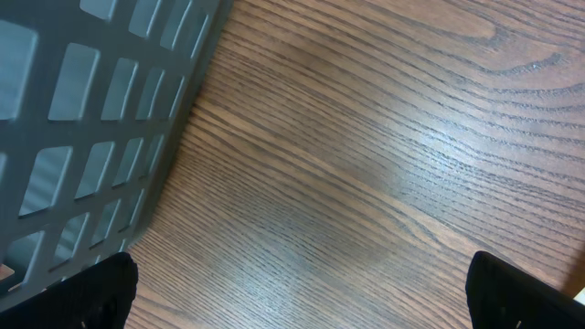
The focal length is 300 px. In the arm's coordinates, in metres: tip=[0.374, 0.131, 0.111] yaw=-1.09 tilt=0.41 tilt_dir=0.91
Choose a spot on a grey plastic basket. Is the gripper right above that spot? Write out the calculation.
Grey plastic basket: pixel (104, 58)
Spot straight below the gripper: (321, 200)
Gap right in the image ~ -0.073 m
Gap up in the image ~ 0.071 m
Image right, in the arm's axes = (cos(yaw), sin(yaw)) = (cos(-1.09), sin(-1.09)) = (0.462, -0.887)
Image up, in the arm's axes = (-sin(yaw), cos(yaw)) = (0.887, 0.462)
Move = gap right * image right + gap up * image up = -0.073 * (0.462, -0.887) + 0.071 * (0.887, 0.462) = (0.029, 0.098) m
New position = tip + move = (0.374, 0.131) + (0.029, 0.098) = (0.403, 0.229) m
Distance to move = sqrt(0.029**2 + 0.098**2) = 0.102 m
Lined up (within 0.02 m)? 0.102 >= 0.02, so no
